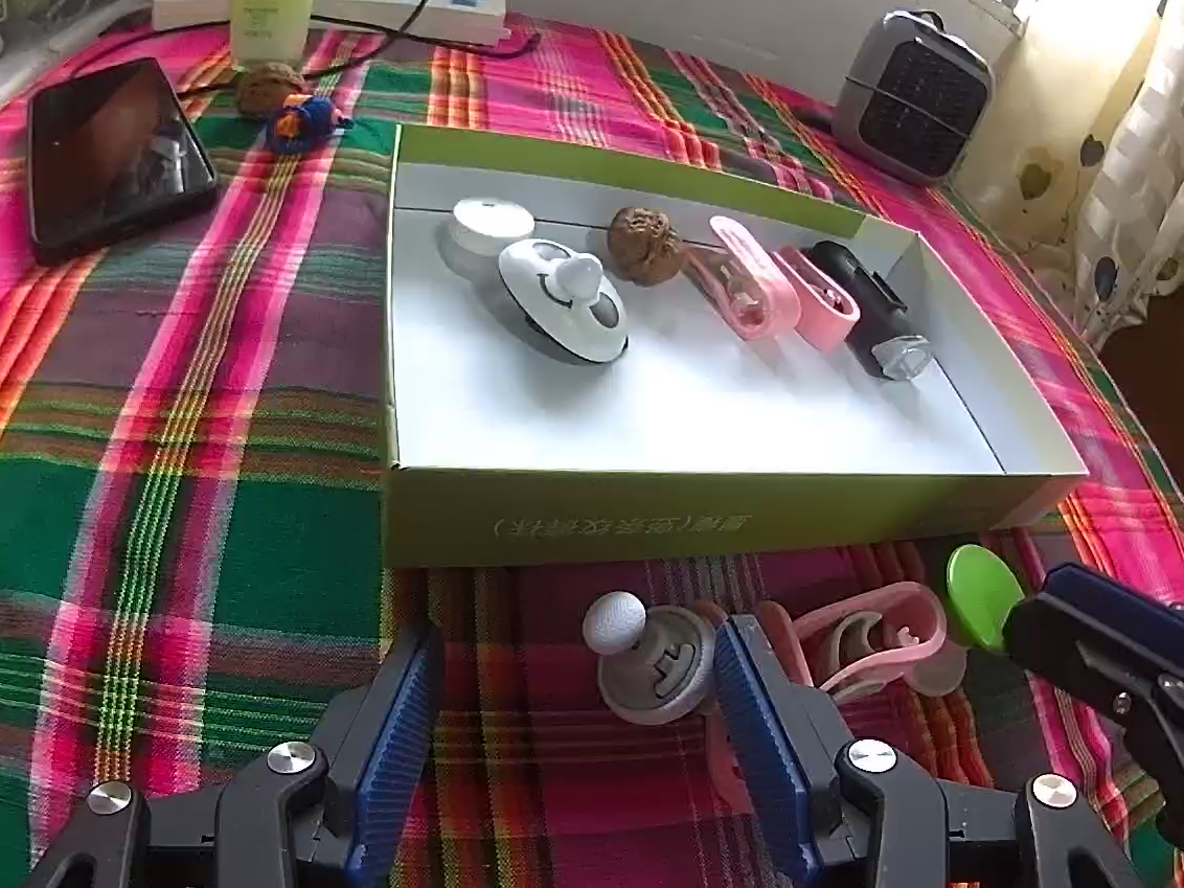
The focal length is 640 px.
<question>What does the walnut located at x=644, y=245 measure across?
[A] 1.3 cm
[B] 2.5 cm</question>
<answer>[B] 2.5 cm</answer>
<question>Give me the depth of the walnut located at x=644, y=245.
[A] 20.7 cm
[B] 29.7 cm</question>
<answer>[A] 20.7 cm</answer>
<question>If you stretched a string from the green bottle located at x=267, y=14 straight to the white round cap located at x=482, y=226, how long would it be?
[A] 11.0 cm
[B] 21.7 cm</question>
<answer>[B] 21.7 cm</answer>
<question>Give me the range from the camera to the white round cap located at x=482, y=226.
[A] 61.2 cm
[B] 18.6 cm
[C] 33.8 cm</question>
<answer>[B] 18.6 cm</answer>
